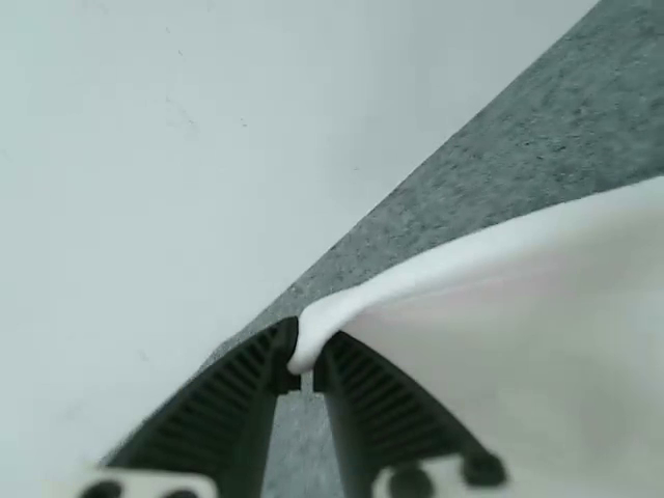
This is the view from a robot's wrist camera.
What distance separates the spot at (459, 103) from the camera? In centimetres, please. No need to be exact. 35
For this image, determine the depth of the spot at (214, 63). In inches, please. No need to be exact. 10
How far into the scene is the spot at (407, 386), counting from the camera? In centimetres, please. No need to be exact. 10
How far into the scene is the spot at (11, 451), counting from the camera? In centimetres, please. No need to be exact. 39
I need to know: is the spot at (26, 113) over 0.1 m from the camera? yes
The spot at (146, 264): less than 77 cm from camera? yes
